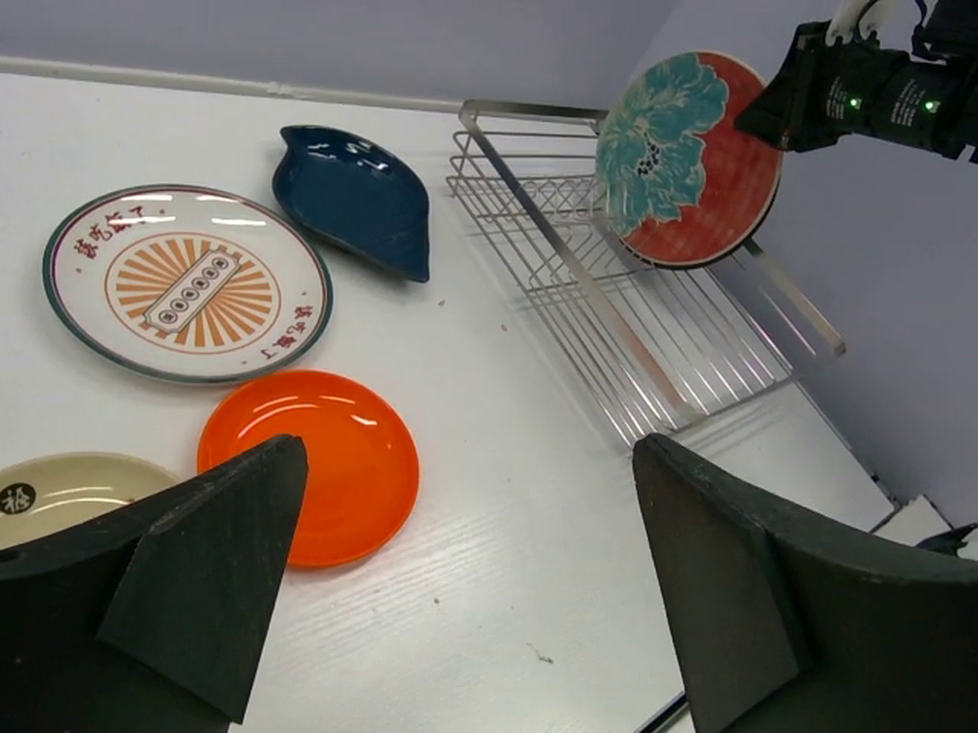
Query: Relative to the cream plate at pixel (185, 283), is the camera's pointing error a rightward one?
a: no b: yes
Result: b
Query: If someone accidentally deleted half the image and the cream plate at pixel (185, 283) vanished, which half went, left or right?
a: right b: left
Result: b
